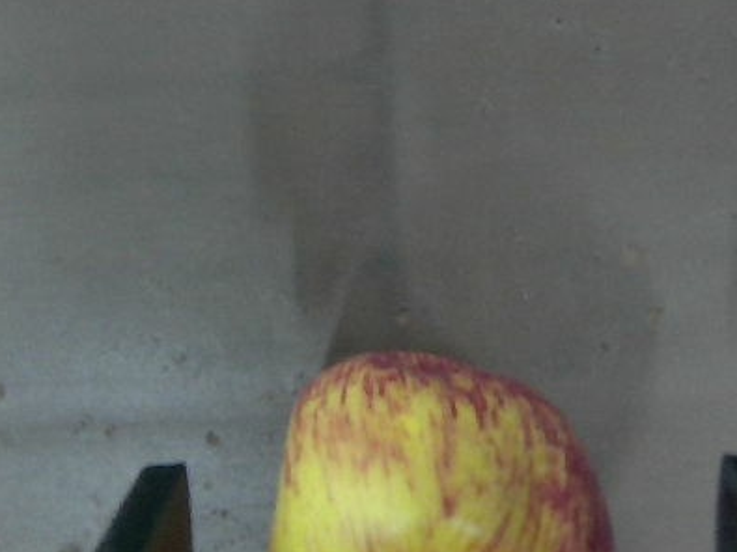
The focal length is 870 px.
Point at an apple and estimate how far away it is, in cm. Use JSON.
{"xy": [441, 491], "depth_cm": 12.6}
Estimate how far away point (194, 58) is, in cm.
17.3
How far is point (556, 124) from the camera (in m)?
0.174
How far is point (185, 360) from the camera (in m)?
0.180
